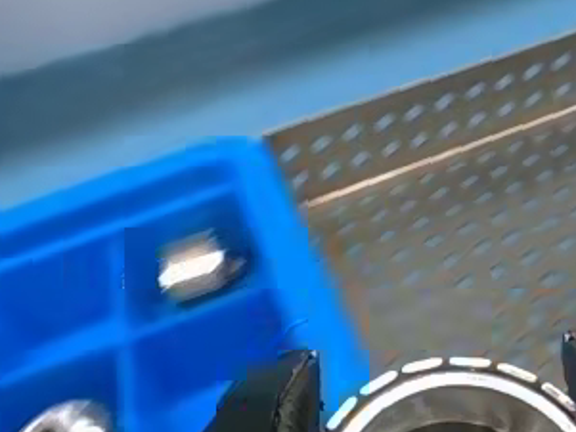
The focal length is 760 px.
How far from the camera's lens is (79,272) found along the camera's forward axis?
0.972ft

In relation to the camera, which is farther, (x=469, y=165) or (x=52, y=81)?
(x=52, y=81)

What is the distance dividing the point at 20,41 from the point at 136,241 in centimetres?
27.4

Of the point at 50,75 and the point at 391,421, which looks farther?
the point at 50,75

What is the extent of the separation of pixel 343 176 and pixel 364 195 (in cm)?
1.4

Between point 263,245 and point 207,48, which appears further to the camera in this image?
point 207,48

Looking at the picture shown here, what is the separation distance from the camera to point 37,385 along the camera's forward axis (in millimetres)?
253

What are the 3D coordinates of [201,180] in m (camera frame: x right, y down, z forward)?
(-0.033, -0.014, 0.304)

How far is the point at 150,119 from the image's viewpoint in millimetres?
460

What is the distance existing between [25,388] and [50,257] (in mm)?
57

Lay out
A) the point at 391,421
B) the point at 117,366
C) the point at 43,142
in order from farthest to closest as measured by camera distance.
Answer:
1. the point at 43,142
2. the point at 117,366
3. the point at 391,421

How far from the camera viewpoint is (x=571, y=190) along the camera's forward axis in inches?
13.36

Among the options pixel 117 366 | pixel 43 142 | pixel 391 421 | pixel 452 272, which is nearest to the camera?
pixel 391 421

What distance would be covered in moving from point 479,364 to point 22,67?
496 mm

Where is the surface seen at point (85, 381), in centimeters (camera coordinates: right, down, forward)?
(-6.6, 5.5, 25.4)

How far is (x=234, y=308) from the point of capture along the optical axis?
25.2 cm

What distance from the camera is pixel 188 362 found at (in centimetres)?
25.9

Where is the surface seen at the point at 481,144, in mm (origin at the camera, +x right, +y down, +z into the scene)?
(97, -36, 375)

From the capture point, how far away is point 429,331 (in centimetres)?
29.2

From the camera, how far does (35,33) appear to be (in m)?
0.512

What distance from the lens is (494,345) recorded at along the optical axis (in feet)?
0.919

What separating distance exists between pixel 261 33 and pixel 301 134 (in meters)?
0.179
